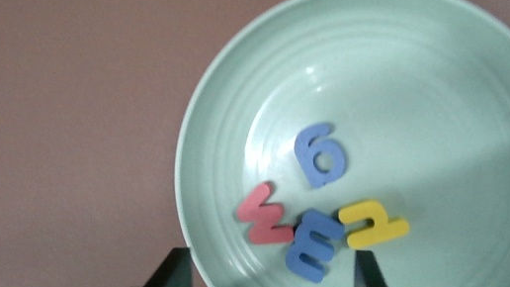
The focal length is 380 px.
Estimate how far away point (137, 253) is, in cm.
23.6
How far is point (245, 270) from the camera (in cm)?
21.5
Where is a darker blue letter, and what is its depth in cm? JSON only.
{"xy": [312, 244], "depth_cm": 21.3}
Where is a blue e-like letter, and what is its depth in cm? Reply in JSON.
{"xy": [320, 153], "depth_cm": 21.4}
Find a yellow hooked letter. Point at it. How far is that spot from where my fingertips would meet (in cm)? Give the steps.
Where the fingertips would meet: at (272, 276), depth ≈ 16.4 cm
Yellow hooked letter: at (383, 230), depth ≈ 20.5 cm
Forward = object depth − fingertip depth = 20.5 − 16.4 = 4.1 cm
Right of the fingertips ≈ 5.7 cm
Down from the fingertips ≈ -1.0 cm
Total distance = √(forward² + right² + down²) = √(4.1² + 5.7² + (-1.0)²) = 7.1 cm
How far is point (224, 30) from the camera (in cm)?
22.5
